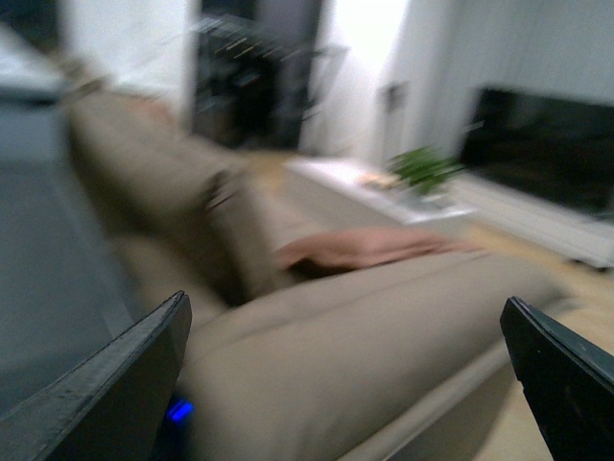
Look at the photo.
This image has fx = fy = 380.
depth of the ottoman seen at (x=366, y=364): 45.0 cm
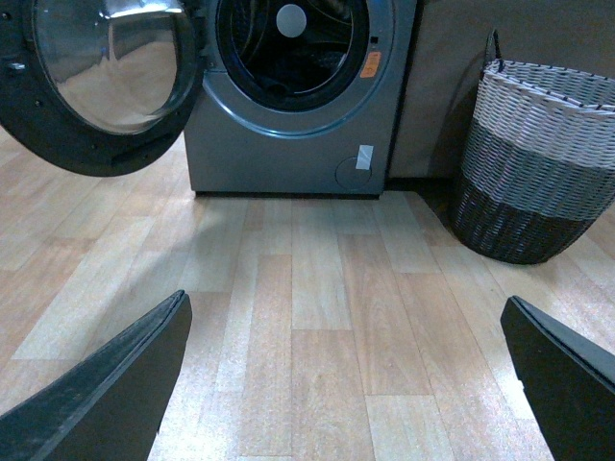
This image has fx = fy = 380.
depth of the spot at (x=490, y=164): 90.5 cm
